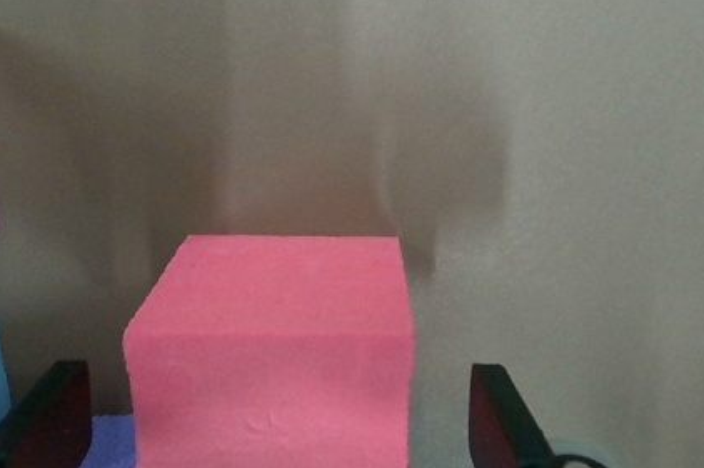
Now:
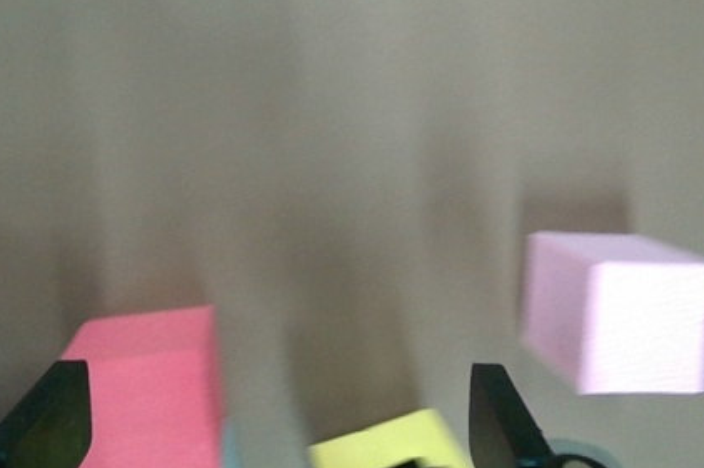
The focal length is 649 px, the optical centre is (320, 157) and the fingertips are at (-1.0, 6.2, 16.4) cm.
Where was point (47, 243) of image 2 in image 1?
[135, 96]
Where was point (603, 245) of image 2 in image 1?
out of view
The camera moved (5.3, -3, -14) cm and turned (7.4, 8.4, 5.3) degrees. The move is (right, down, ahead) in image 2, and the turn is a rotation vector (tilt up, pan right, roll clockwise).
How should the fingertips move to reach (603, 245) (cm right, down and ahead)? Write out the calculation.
Same point in image 1: out of view, so can't triangulate
Depth ≈ 32.4 cm
Right of the camera = (x − centre x) × depth ÷ focal length = (603 − 320) × 32.4 ÷ 649 = 14.1 cm
Down from the camera = (y − centre y) × depth ÷ focal length = (245 − 157) × 32.4 ÷ 649 = 4.4 cm
From the fingertips = (right, down, depth) − fingertips = (14.1, 4.4, 32.4) − (-1.0, 6.2, 16.4) = (15.1, -1.8, 16.0) cm
Between the fingers? no
